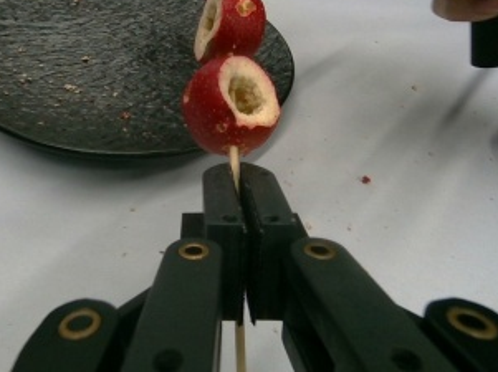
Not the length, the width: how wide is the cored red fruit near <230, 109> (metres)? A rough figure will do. About 0.03 m.
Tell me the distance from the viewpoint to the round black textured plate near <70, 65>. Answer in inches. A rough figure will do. About 9 in.
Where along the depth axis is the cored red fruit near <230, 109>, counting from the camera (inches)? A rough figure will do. About 4 in.
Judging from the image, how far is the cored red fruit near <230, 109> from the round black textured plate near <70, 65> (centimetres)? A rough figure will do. About 16 cm.
